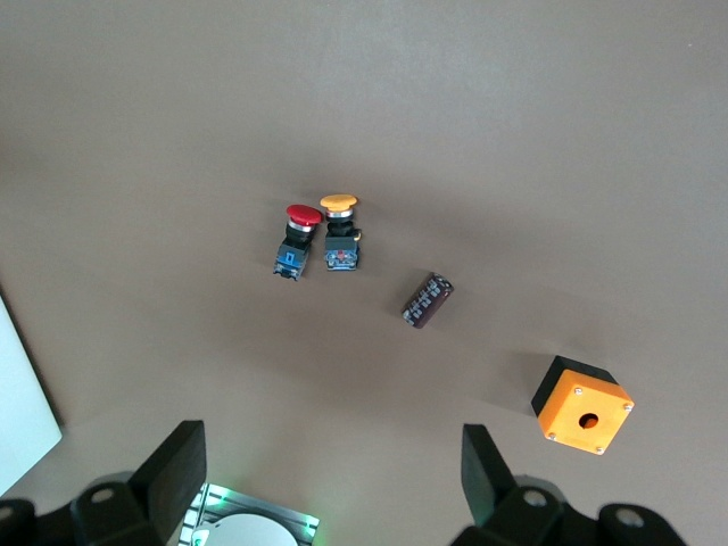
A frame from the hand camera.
depth difference (the orange box seen at (x=581, y=405) farther than the surface at (x=485, y=490)): 14 in
depth difference (the small dark component seen at (x=428, y=299) farther than the surface at (x=370, y=17)): 3 in
depth difference (the surface at (x=65, y=433) farther than the red button seen at (x=296, y=239)): 7 in
lens-to-surface at (x=398, y=18) distance: 17 in
the surface at (x=356, y=67) observed depth: 17 in
